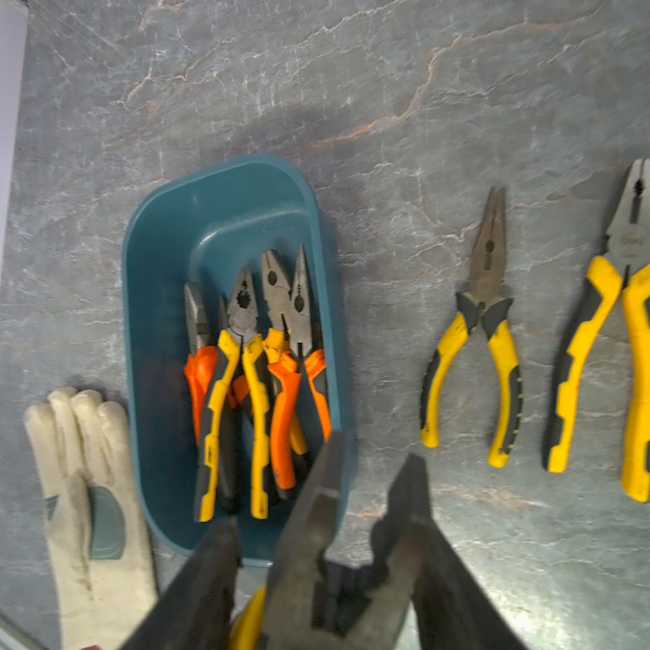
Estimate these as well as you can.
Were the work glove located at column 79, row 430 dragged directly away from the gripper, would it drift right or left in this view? left
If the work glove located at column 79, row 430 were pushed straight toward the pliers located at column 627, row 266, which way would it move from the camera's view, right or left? right
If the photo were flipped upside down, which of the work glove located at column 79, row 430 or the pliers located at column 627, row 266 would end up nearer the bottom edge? the pliers
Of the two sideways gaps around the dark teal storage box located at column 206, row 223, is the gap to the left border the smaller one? yes
